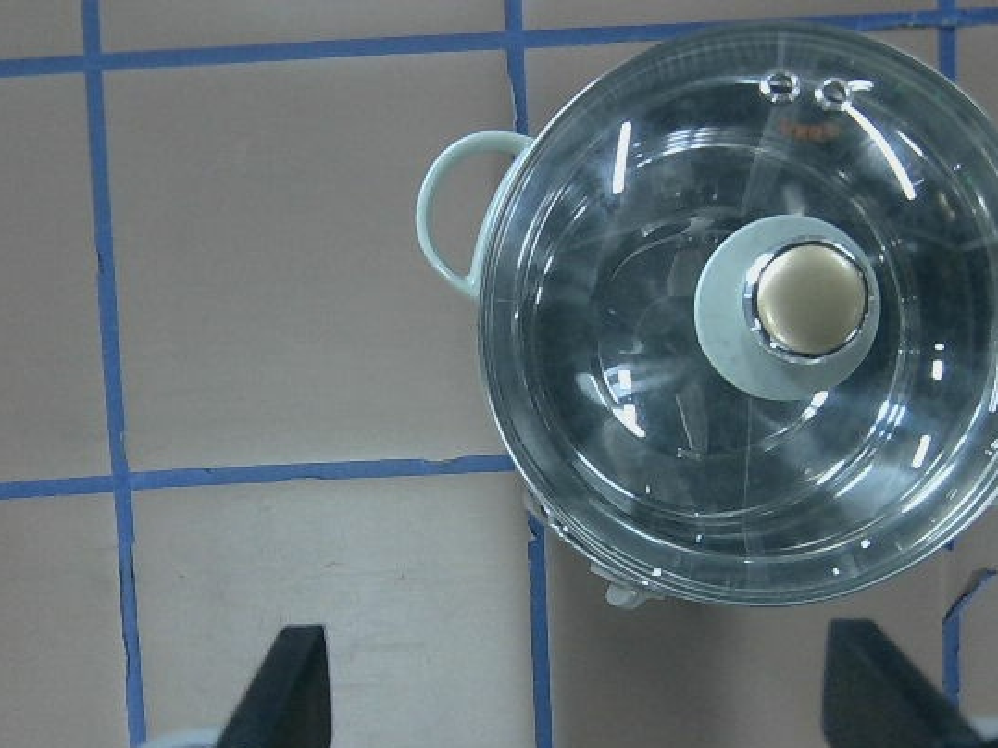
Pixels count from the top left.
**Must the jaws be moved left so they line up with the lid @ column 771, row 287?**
No

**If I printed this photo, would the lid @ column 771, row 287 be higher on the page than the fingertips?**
Yes

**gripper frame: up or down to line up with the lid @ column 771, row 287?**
Up

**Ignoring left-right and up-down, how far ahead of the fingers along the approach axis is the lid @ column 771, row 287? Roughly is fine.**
159 mm

